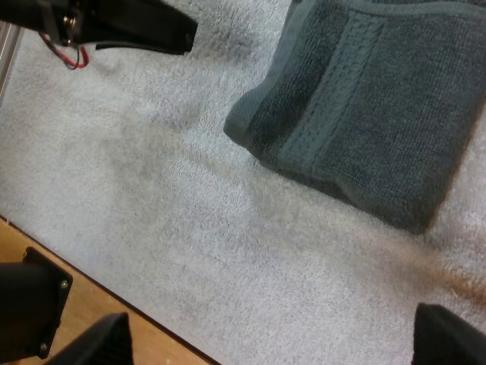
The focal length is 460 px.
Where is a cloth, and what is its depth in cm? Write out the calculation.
Pixel: (365, 106)
Opposite edges: (280, 44), (470, 131)
Size in pixels = sqrt((470 - 280)^2 + (131 - 44)^2) = 209 px
Actual size ≈ 15.8 cm
Distance = focal length * actual size / size in pixels = 460 * 15.8 / 209 = 34.8 cm
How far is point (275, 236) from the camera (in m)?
0.406
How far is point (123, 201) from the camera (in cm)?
49.7
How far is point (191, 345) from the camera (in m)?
0.440
